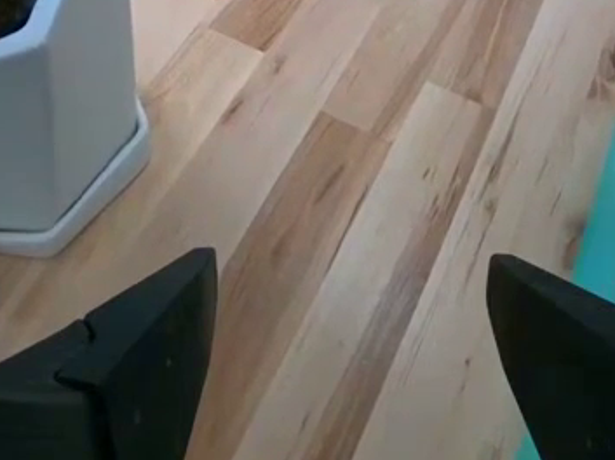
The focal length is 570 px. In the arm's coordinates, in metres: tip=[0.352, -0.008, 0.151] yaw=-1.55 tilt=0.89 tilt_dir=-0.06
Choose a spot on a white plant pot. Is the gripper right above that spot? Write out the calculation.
White plant pot: at (9, 93)
Where the gripper would land: (296, 411)
Gap right in the image: about -0.093 m
Gap up in the image: about 0.064 m
Image right, in the arm's axes = (cos(yaw), sin(yaw)) = (cos(-1.55), sin(-1.55)) = (0.021, -1.000)
Image up, in the arm's axes = (-sin(yaw), cos(yaw)) = (1.000, 0.021)
Move = gap right * image right + gap up * image up = -0.093 * (0.021, -1.000) + 0.064 * (1.000, 0.021) = (0.062, 0.094) m
New position = tip + move = (0.352, -0.008) + (0.062, 0.094) = (0.414, 0.086) m
Distance to move = sqrt(0.062^2 + 0.094^2) = 0.113 m
Lined up (within 0.02 m)? 0.113 >= 0.02, so no
